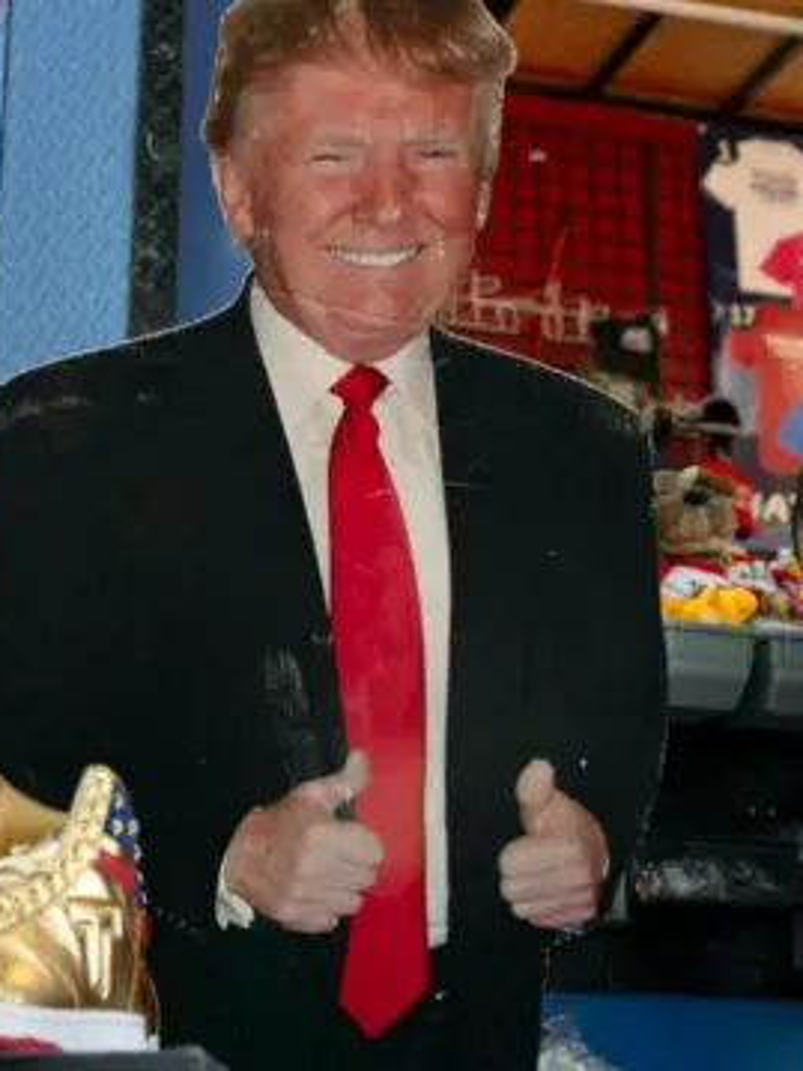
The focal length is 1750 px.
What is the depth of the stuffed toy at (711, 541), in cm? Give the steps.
Edges: (697, 466), (697, 622)
Actual size ≈ 20.9 cm
Apparent size = 622 - 466 = 156 px
Distance from the camera = focal length · actual size / apparent size = 1750 · 20.9 / 156 = 234.5 cm
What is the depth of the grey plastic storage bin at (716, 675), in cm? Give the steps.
Edges: (710, 624), (710, 715)
Actual size ≈ 11.1 cm
Apparent size = 715 - 624 = 91 px
Distance from the camera = focal length · actual size / apparent size = 1750 · 11.1 / 91 = 213.5 cm
